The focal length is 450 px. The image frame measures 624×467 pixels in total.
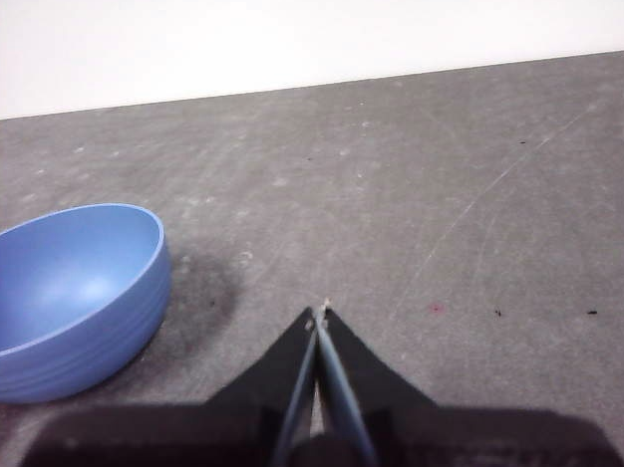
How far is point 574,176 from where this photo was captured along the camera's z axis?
393mm

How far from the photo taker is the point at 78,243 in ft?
1.12

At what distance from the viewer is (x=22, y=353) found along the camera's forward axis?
21.3 centimetres

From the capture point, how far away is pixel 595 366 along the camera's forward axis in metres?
0.24

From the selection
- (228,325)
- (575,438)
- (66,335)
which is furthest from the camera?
(228,325)

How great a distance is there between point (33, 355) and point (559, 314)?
11.33 inches

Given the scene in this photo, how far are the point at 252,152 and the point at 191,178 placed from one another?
0.08m

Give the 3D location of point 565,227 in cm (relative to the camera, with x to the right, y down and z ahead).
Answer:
(19.1, -0.5, 33.7)

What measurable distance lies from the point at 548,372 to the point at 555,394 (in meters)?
0.01

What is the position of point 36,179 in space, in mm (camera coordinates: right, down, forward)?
(-366, -72, 604)

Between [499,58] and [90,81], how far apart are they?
718 mm

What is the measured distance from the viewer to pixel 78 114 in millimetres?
855

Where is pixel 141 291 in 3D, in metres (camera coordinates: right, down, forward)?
(-0.098, 0.033, 0.260)

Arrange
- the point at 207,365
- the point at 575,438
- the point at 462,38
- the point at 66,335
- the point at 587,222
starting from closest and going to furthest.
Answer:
the point at 575,438 < the point at 66,335 < the point at 207,365 < the point at 587,222 < the point at 462,38

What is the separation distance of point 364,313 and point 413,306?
3.3 centimetres

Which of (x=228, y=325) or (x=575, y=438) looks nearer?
(x=575, y=438)

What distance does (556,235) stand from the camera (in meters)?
0.33

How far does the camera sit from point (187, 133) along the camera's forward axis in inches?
26.08

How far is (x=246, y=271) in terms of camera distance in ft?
1.18

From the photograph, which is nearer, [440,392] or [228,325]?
[440,392]

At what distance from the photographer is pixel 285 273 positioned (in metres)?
0.35

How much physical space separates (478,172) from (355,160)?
0.435 feet

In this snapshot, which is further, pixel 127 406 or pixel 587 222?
pixel 587 222
